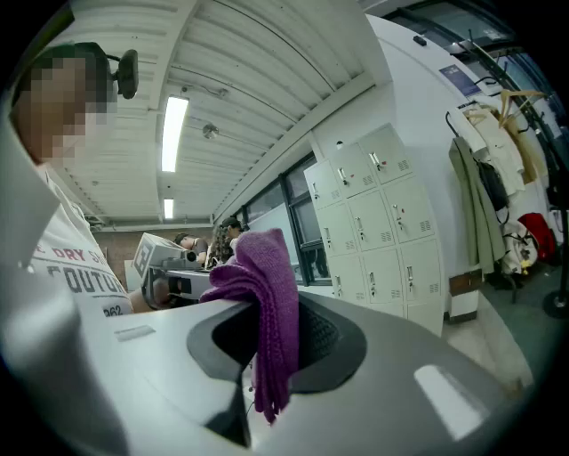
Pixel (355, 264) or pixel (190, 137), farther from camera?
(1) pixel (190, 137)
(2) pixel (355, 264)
(1)

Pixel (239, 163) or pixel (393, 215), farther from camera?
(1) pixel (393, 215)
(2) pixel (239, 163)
(2)

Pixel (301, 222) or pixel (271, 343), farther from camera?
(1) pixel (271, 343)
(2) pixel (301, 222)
(2)

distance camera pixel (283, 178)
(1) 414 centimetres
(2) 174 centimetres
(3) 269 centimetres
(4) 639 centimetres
(3)

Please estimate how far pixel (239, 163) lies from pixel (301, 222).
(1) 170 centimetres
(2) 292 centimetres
(1)

